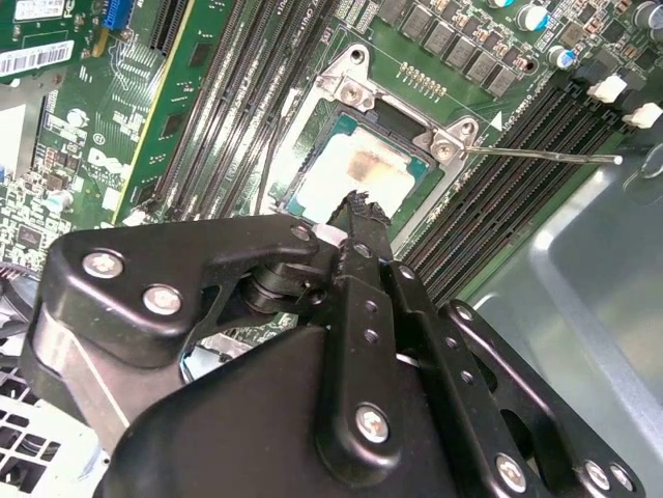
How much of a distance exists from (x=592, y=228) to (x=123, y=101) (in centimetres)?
21.1

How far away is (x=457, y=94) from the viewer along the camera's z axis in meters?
0.17

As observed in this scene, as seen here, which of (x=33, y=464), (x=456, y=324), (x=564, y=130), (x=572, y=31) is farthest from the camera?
(x=33, y=464)

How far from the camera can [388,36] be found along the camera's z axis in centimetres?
15.8

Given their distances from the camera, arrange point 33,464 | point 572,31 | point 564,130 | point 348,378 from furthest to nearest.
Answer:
point 33,464 → point 564,130 → point 572,31 → point 348,378

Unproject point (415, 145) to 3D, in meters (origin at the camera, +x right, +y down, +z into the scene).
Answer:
(0.038, -0.044, 0.179)

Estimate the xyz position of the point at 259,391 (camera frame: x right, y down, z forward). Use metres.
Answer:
(-0.011, 0.023, 0.065)

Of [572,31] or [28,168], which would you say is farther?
[28,168]

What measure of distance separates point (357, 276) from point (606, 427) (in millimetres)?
103

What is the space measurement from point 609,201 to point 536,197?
0.096 ft

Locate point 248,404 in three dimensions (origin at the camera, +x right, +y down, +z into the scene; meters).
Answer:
(-0.012, 0.024, 0.062)

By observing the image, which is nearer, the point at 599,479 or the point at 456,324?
the point at 599,479

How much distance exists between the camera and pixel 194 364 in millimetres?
268

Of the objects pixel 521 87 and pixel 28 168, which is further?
pixel 28 168

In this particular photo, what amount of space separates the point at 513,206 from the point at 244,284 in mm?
142

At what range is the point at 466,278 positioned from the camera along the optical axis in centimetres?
21.7

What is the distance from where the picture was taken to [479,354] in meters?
0.11

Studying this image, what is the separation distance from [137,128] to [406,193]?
0.404 feet

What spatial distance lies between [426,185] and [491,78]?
0.169 feet

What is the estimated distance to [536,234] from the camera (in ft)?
0.66

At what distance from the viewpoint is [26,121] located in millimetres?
172

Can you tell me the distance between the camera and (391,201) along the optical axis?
0.19 metres

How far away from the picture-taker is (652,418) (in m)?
0.12
